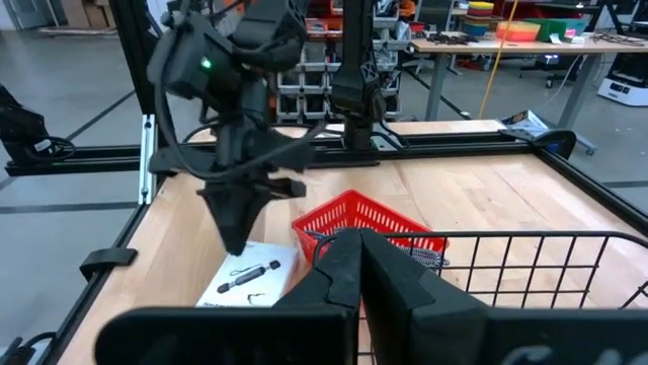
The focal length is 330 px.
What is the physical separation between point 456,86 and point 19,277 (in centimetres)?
404.8

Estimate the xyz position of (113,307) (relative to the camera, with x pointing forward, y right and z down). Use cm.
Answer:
(35.5, -23.1, 13.6)

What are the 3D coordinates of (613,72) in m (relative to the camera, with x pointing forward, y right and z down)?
(3.464, 3.089, -1.192)

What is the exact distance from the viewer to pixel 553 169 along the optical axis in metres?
0.629

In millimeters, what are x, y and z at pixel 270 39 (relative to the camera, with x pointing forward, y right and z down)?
(347, -58, -154)

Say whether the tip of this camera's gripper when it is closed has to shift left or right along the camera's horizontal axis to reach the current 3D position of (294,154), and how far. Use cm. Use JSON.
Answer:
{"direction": "left", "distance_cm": 4.2}

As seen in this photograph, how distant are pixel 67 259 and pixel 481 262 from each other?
1.759m

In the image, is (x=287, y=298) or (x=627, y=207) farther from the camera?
(x=627, y=207)

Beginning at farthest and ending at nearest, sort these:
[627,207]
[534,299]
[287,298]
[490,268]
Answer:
[627,207] > [534,299] > [490,268] > [287,298]

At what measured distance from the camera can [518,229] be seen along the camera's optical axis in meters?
0.478

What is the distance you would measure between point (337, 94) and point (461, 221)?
29.3 cm

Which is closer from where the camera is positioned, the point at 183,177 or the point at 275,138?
the point at 275,138

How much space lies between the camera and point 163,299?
364 millimetres

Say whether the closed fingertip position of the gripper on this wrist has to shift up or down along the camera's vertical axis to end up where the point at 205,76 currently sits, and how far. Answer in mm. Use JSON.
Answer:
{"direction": "up", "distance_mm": 120}

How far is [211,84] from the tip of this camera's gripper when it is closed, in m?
0.268

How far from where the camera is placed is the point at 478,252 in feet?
1.435

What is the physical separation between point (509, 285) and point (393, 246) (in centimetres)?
38.3

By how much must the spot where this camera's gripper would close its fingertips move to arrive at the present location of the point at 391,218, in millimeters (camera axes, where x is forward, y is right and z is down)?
(297, 72, 24)

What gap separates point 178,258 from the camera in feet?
1.370

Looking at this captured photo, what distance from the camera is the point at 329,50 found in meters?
2.133

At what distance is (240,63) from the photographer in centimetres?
34.6

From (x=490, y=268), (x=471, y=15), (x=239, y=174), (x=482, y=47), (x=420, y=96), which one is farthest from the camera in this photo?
(x=420, y=96)

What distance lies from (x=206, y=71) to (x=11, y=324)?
1.526 metres

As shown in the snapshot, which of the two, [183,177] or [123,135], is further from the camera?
[123,135]

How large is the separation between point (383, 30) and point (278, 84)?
756 millimetres

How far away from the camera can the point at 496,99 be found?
11.185ft

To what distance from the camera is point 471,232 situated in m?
0.281
